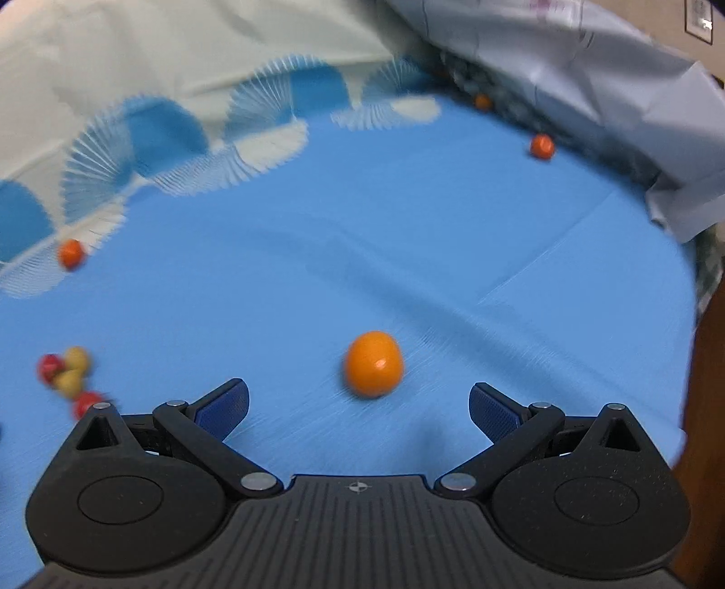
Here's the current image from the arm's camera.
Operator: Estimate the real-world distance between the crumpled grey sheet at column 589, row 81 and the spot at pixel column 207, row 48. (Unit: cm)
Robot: The distance is about 61.8 cm.
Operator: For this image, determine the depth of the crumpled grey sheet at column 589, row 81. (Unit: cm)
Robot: Estimated at 35.6 cm.
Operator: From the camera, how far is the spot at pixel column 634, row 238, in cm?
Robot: About 29.9 cm.
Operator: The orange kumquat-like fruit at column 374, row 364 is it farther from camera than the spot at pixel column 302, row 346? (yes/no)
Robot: no
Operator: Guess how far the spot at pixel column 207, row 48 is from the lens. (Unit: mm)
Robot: The spot at pixel column 207, row 48 sits about 392 mm away.
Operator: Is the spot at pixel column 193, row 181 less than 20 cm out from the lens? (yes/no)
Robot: no
